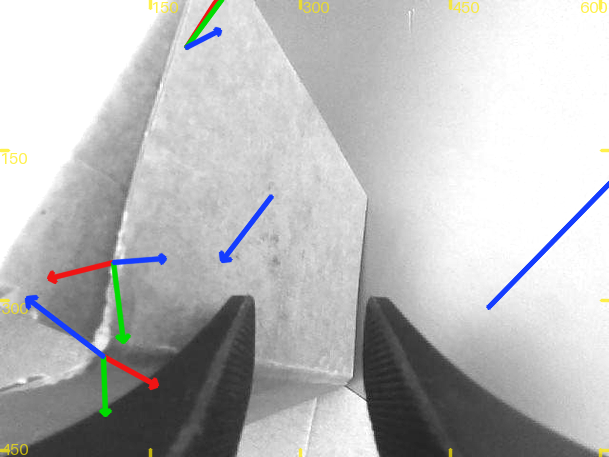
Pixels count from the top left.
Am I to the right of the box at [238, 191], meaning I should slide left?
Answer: yes
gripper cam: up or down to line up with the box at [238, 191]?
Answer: up
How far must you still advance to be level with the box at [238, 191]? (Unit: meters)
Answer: ~0.025 m
